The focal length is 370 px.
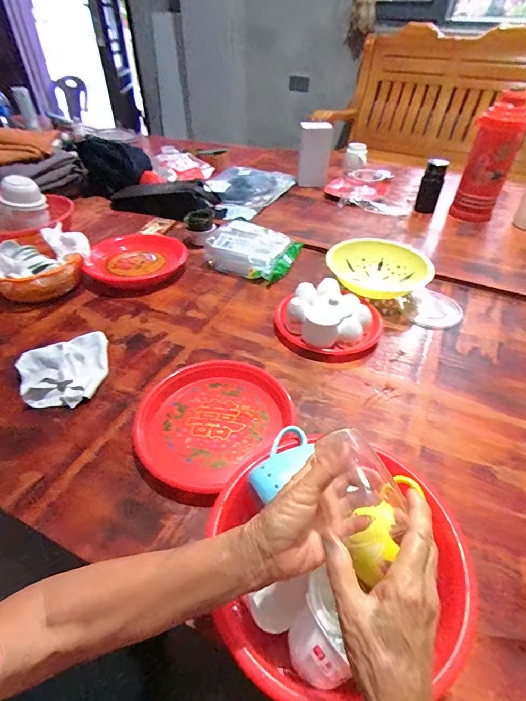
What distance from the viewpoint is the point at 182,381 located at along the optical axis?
2.250 feet

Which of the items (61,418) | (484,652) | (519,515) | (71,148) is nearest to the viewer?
(484,652)

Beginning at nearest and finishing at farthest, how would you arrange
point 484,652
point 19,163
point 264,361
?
point 484,652, point 264,361, point 19,163

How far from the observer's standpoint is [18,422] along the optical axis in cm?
64.5

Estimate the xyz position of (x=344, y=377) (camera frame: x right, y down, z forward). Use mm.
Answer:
(157, 52, 716)

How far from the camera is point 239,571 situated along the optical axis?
0.985 feet

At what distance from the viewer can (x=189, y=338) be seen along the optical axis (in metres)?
0.791

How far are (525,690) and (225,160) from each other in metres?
1.765

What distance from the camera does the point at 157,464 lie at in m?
0.561

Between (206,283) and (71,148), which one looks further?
(71,148)

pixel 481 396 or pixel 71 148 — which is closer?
pixel 481 396

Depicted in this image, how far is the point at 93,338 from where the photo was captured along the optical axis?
0.766m

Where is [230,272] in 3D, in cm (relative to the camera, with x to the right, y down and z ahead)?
(-8.6, -20.4, 97.4)

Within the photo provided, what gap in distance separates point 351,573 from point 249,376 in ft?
1.425

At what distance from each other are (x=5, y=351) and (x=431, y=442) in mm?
827

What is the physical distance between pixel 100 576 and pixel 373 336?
2.084ft

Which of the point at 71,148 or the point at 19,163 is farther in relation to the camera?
the point at 71,148

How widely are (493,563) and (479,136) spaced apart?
1.180 m

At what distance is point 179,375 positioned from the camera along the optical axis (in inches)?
27.06

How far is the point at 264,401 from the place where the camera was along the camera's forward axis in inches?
25.96

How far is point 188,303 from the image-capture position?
0.880 meters

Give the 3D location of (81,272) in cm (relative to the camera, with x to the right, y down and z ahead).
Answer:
(-43.7, -18.8, 90.0)

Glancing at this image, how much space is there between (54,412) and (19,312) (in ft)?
1.133
